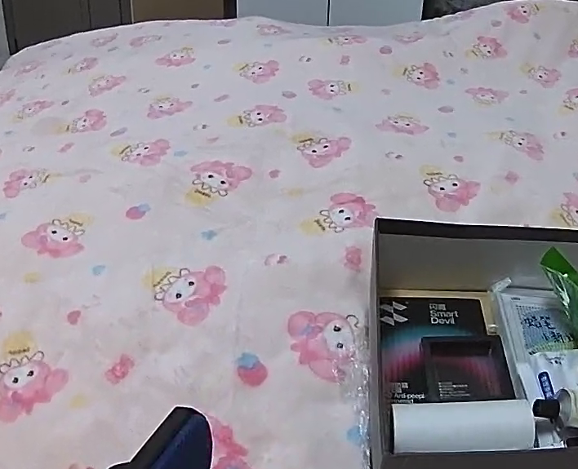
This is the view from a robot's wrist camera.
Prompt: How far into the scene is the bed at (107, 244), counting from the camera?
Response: It's 59.5 centimetres away.

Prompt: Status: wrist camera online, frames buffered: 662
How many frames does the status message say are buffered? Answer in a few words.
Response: 662 frames

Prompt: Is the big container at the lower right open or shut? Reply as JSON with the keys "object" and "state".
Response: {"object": "big container", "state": "open"}

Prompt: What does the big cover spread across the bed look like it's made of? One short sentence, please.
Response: It looks like a soft, plush fabric.

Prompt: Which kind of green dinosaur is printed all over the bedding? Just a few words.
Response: No dinosaurs; pink-hooded cartoon characters.

